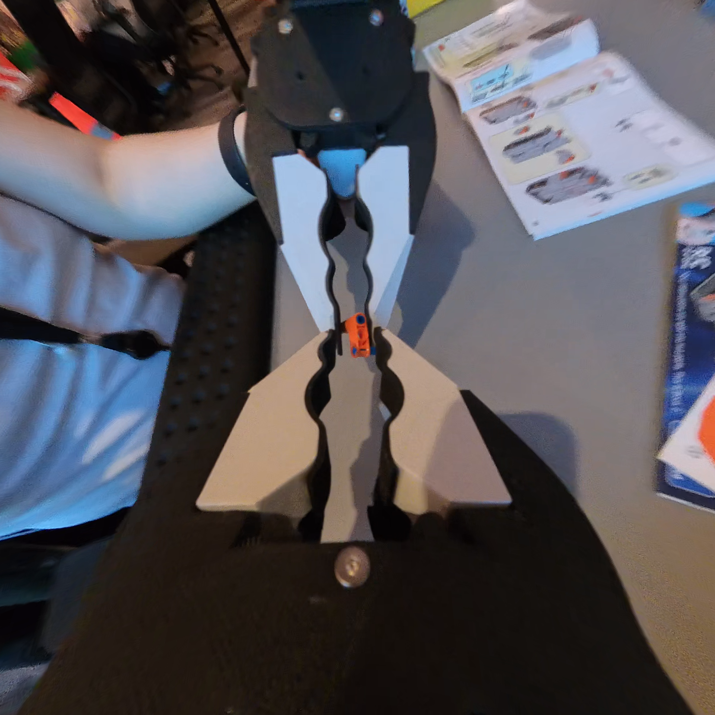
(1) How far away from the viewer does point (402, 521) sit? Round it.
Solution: 17 centimeters.
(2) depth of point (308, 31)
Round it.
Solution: 13 centimeters.
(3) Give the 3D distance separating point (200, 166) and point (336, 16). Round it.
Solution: 20 centimeters.
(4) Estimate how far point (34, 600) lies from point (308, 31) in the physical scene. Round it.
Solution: 71 centimeters.
